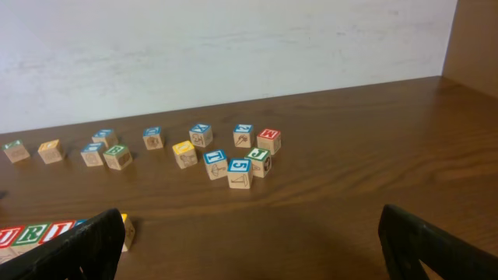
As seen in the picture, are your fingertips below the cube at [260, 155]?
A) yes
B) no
A) yes
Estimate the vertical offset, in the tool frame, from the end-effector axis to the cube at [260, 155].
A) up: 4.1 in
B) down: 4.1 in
B) down: 4.1 in
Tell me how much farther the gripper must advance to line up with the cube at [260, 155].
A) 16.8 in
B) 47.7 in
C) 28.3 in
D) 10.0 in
D) 10.0 in
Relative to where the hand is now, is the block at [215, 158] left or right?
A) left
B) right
A) left
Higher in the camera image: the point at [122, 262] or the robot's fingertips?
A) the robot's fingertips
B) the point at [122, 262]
A) the robot's fingertips
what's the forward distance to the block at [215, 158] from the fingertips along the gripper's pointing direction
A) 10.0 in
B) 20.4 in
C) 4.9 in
A) 10.0 in
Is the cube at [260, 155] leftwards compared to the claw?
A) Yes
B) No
B) No
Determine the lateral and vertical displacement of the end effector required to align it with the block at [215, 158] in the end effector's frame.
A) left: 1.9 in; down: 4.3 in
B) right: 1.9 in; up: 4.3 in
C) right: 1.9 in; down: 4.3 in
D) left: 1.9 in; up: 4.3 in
A) left: 1.9 in; down: 4.3 in
